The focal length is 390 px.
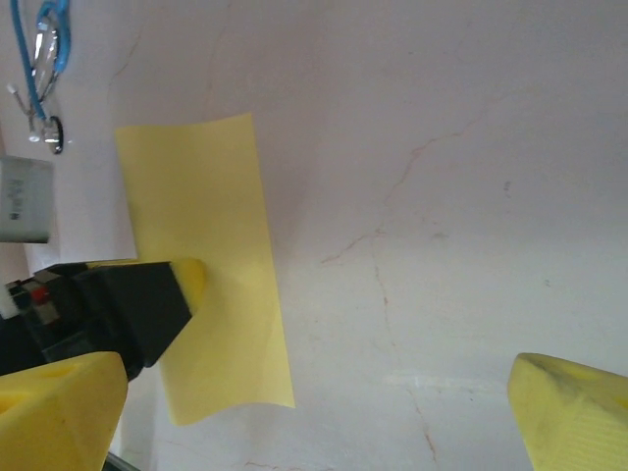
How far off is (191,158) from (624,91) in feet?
0.843

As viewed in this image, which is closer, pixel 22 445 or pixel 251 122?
pixel 22 445

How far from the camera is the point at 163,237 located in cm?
33.6

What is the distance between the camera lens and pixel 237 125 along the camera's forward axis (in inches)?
10.05

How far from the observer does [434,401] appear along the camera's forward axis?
0.189 meters

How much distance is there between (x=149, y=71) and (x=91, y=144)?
0.471ft

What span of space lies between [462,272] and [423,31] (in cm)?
10.8

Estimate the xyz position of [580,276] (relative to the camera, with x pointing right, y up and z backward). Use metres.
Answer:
(0.101, -0.015, -0.143)

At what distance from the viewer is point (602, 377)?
0.077 metres

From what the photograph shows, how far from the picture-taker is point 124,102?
0.352 metres

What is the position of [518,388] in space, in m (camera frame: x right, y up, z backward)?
(0.049, -0.036, -0.091)

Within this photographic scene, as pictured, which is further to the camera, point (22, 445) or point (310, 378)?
point (310, 378)

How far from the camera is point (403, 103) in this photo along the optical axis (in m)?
0.179

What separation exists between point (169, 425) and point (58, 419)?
35.5 centimetres

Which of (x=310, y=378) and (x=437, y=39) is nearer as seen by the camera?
(x=437, y=39)

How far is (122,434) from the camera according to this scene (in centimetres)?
46.2

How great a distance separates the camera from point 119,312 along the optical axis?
199mm
